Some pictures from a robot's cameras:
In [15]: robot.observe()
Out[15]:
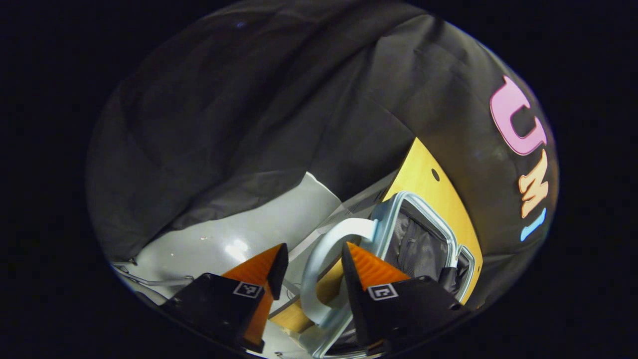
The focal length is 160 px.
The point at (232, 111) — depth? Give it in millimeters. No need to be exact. Approx. 291 mm.
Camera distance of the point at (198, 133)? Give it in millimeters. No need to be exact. Approx. 262 mm.
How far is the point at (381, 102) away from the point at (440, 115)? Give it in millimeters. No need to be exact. Approx. 250 mm.
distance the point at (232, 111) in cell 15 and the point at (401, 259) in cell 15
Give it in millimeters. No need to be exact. Approx. 453 mm.
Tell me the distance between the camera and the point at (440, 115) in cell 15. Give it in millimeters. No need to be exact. Approx. 419 mm.
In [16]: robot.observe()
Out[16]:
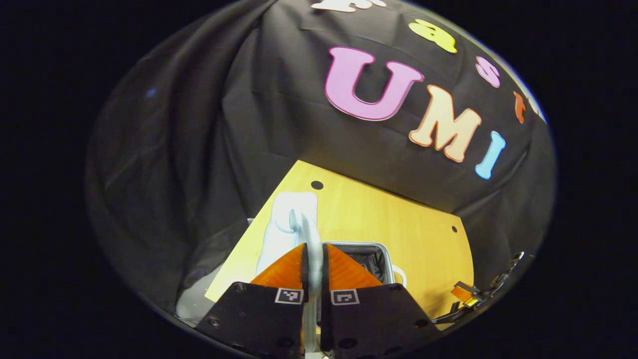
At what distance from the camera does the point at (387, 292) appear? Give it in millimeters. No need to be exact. Approx. 61 mm.
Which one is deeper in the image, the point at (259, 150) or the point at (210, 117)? The point at (259, 150).
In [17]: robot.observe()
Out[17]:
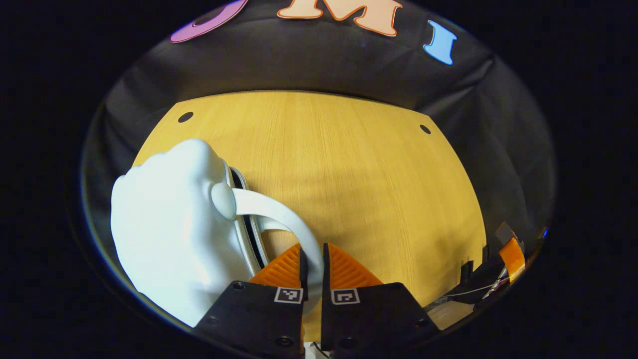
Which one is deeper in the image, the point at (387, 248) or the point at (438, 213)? The point at (438, 213).
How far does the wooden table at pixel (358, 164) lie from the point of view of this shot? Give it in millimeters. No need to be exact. Approx. 358 mm.
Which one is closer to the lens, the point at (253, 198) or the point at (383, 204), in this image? The point at (253, 198).
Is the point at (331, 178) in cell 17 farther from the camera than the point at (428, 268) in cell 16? No.
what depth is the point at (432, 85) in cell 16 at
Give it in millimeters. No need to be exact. Approx. 354 mm.
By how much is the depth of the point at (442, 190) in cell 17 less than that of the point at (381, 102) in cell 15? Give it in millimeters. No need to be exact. 139 mm.
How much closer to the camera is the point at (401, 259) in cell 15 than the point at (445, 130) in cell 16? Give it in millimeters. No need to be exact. 292 mm.
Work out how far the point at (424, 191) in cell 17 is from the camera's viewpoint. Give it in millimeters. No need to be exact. Approx. 365 mm.
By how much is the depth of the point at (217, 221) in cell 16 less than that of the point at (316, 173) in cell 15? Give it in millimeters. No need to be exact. 258 mm.
